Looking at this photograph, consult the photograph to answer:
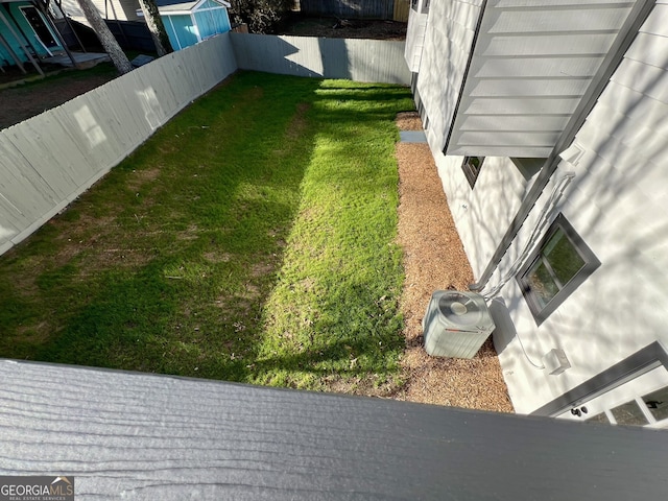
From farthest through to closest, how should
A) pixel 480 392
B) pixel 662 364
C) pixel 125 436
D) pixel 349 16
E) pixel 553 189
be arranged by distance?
pixel 349 16 → pixel 480 392 → pixel 553 189 → pixel 662 364 → pixel 125 436

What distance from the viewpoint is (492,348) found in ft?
15.0

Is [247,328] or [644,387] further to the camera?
[247,328]

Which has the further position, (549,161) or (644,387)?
(549,161)

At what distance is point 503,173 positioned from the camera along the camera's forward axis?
14.7 ft

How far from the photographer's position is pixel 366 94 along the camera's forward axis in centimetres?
1244

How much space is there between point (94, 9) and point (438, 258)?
47.1 feet

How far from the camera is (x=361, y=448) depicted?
0.61 m

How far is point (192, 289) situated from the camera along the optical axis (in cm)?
534

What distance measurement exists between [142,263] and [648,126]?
7.38 metres

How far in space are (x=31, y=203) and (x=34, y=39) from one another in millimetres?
17372

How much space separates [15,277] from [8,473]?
677 cm

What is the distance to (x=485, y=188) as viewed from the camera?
5.06 m

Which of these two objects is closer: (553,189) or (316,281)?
(553,189)

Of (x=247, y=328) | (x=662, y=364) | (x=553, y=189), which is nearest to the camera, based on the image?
(x=662, y=364)

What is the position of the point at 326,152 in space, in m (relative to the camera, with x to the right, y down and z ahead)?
(-0.25, -3.13, 9.03)

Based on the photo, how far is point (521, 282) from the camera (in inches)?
154

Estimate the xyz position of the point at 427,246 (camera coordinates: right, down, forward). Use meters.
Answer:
(2.01, -0.08, 6.08)

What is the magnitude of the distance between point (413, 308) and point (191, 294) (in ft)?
13.4

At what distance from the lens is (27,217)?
573 cm

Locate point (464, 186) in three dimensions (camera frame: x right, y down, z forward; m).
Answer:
(2.83, -1.39, 6.09)

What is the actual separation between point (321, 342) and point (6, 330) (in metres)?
4.96

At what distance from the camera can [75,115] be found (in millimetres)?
6566
